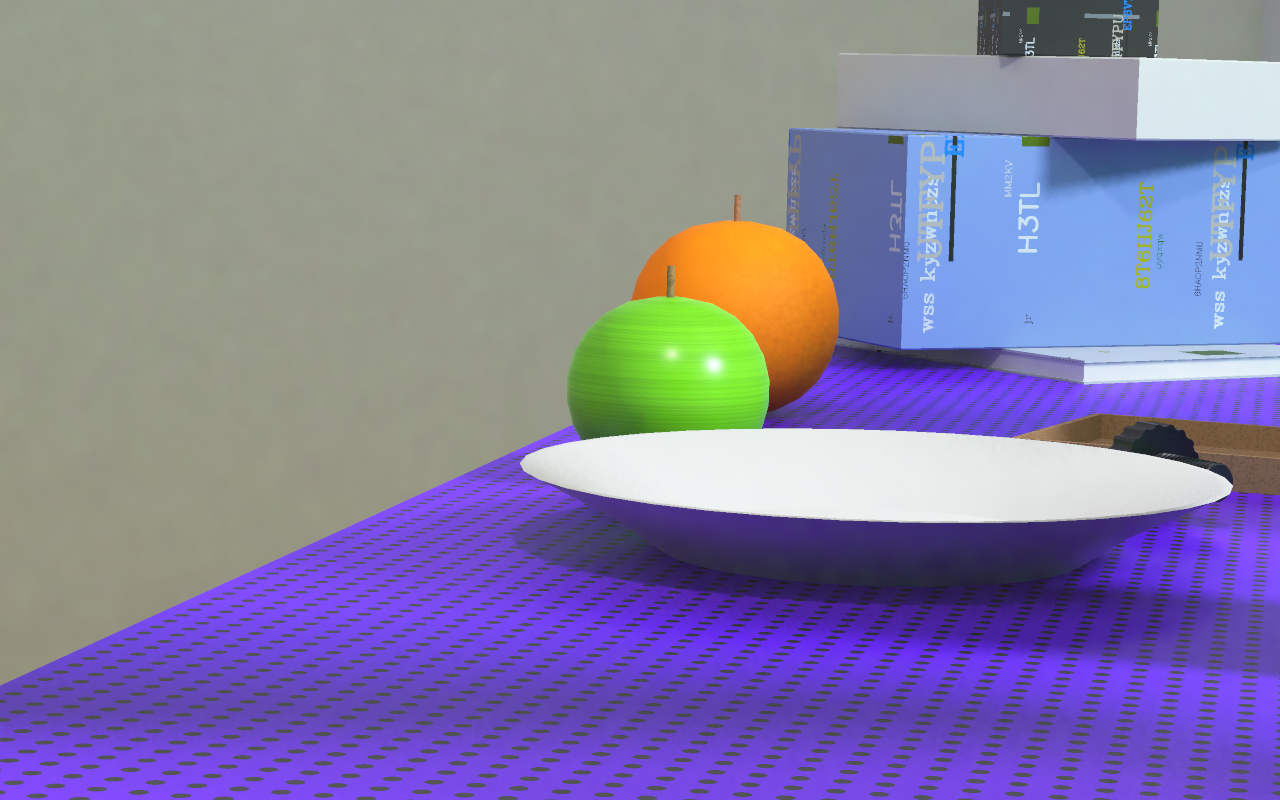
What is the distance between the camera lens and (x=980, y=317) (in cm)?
136.5

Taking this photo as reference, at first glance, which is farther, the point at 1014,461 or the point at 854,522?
the point at 1014,461

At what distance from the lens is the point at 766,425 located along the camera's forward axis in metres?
1.140

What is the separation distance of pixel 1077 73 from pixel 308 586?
0.681 metres

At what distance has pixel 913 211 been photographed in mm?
1346

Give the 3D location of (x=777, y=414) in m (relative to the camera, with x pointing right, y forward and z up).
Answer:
(0.053, 1.178, -0.006)

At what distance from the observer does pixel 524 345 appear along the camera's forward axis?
4496 mm

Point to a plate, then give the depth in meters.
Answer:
[875,492], 0.905 meters

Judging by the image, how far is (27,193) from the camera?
4.020 metres

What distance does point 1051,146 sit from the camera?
4.494ft

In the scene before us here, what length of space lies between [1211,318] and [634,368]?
54.4 centimetres

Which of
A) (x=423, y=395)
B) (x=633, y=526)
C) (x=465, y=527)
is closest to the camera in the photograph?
(x=633, y=526)

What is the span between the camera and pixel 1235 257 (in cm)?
141.5

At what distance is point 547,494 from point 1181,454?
19.4cm

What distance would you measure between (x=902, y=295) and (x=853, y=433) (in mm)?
422

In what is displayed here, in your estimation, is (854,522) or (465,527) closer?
(854,522)

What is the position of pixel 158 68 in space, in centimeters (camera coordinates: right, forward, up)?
(-65.2, 411.1, 44.9)

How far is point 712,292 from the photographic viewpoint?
3.716 feet
